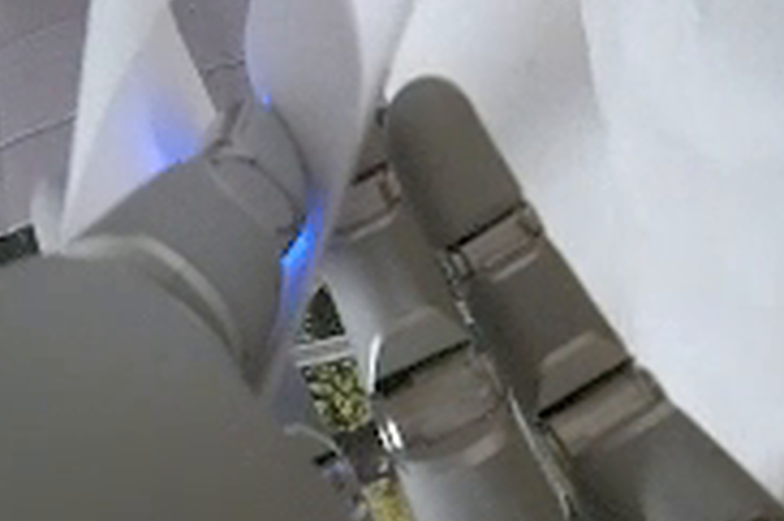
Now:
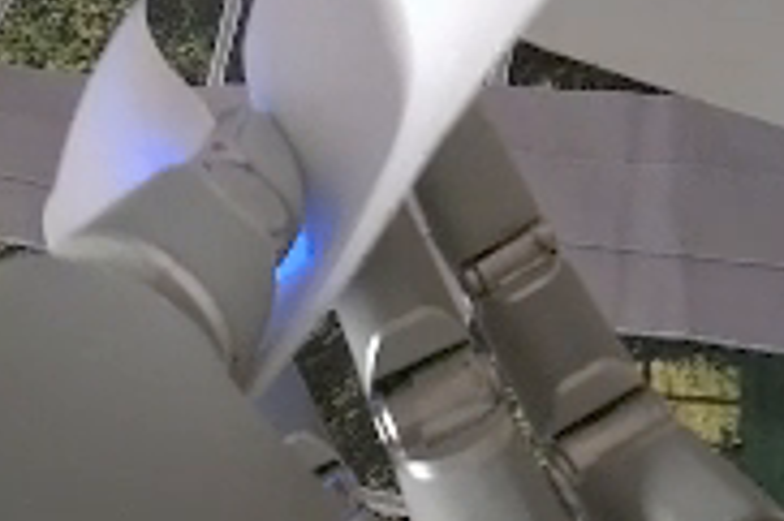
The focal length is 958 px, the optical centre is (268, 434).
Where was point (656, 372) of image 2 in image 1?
hidden
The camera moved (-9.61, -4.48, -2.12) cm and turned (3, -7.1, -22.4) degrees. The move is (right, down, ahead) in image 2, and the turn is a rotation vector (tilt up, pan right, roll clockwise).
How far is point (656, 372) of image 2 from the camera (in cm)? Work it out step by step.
Same point in image 1: hidden, so can't triangulate
Depth by eye ≈ 53.2 cm
